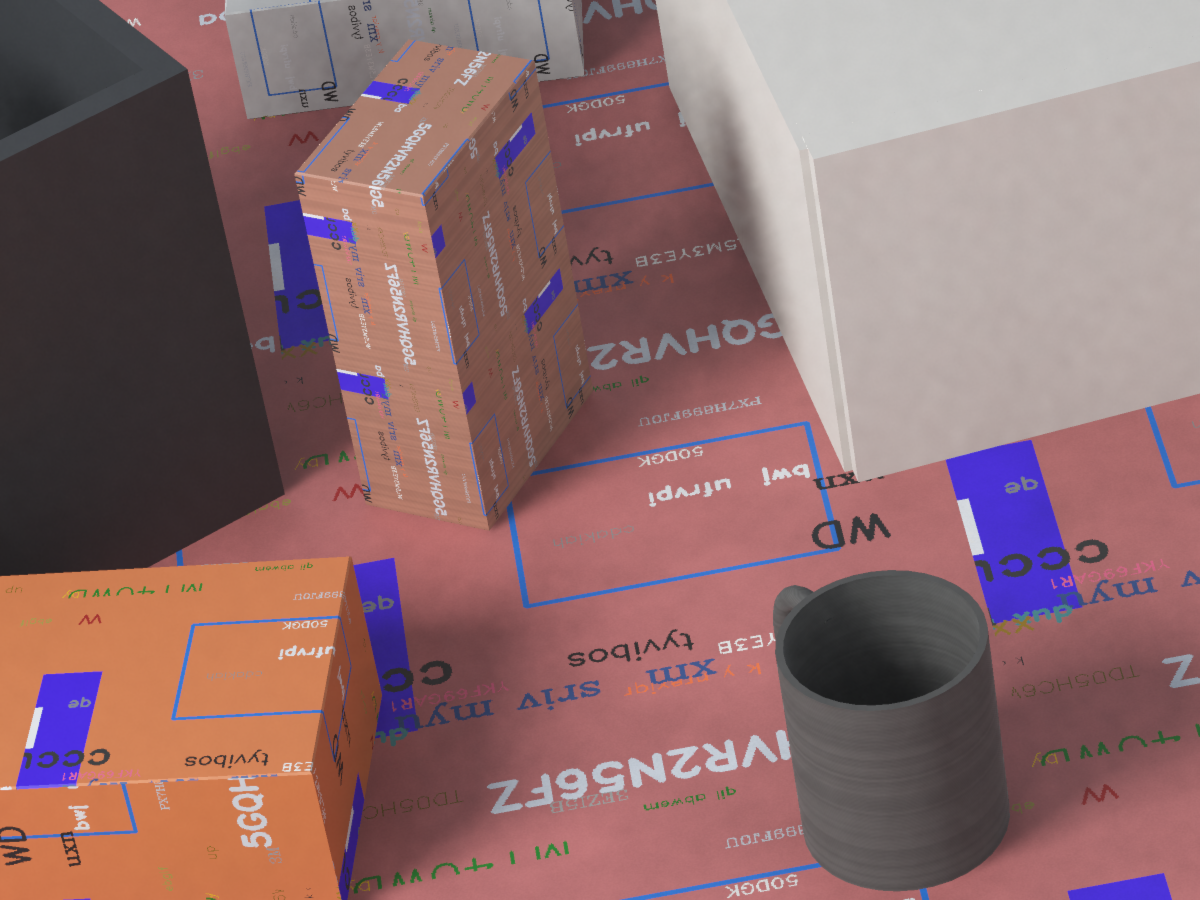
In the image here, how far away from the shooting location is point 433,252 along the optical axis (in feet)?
6.722

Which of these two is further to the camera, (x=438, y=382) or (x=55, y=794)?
(x=438, y=382)

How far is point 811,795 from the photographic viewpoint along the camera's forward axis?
6.328 ft

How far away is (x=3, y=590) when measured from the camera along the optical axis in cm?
203.3

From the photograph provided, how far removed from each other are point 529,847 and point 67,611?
0.206 meters

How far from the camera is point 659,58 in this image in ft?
7.863

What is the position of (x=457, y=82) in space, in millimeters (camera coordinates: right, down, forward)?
(-58, -150, 2091)

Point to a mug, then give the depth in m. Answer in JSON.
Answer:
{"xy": [900, 760], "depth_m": 1.894}

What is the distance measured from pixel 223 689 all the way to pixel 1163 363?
432 millimetres

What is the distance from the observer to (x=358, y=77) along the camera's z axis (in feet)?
7.843

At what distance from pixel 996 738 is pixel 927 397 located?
228 millimetres

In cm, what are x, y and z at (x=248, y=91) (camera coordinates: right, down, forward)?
(-16.4, -16.8, 239.4)

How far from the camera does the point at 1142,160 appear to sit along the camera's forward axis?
6.780 ft

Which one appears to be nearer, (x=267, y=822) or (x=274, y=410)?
(x=267, y=822)

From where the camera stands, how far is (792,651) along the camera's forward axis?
6.335 ft

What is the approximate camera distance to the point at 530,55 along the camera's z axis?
7.825 ft

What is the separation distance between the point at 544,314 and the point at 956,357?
0.176 m
